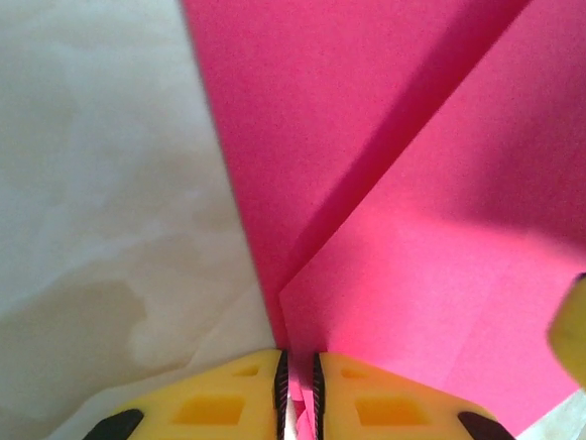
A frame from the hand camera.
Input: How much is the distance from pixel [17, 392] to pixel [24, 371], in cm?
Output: 0.4cm
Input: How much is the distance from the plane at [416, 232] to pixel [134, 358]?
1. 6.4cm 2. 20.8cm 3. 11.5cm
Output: 1. 6.4cm
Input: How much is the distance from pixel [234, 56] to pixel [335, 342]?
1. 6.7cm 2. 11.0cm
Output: 1. 6.7cm
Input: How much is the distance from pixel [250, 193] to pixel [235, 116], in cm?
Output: 1.4cm
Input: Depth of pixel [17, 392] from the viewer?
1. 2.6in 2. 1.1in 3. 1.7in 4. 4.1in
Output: 1. 2.6in
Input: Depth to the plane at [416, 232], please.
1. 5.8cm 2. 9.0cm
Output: 2. 9.0cm
